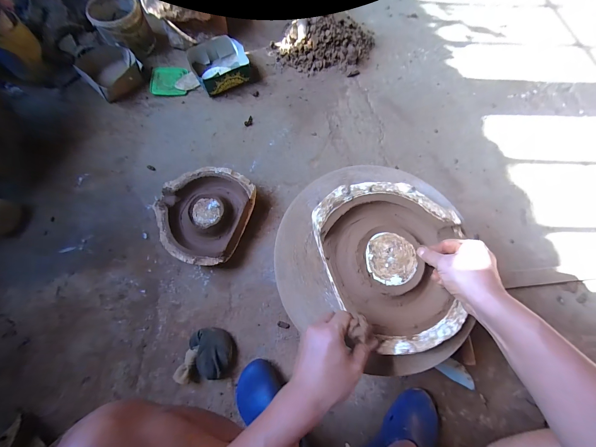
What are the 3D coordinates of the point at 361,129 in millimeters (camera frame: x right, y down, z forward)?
(232, -345, 928)

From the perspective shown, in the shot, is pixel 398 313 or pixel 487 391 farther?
pixel 487 391

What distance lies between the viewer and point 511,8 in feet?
3.70

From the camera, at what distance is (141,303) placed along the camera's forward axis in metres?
0.72

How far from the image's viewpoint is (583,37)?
1.14m

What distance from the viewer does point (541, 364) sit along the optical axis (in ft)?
0.94

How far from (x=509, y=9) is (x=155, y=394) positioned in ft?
6.49

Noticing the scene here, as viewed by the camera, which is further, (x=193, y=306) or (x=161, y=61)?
(x=161, y=61)

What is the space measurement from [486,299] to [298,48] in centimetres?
106.4

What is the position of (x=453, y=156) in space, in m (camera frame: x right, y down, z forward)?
(0.554, -0.238, 0.902)

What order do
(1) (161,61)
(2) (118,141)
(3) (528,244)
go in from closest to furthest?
(3) (528,244), (2) (118,141), (1) (161,61)

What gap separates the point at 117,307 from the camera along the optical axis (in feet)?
2.36

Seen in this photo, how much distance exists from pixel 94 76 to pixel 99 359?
1043 mm

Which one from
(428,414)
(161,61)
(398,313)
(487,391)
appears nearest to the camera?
(398,313)

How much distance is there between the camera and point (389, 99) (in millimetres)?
975

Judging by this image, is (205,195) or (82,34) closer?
(205,195)

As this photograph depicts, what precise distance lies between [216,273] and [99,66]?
989 millimetres

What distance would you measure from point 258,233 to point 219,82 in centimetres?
57.0

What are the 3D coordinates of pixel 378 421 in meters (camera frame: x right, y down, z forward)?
(0.207, 0.506, 0.648)

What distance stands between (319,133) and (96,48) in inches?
37.32

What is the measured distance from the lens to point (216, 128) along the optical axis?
0.91m

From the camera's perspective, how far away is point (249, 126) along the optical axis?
3.018 ft

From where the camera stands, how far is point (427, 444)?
58.1 centimetres
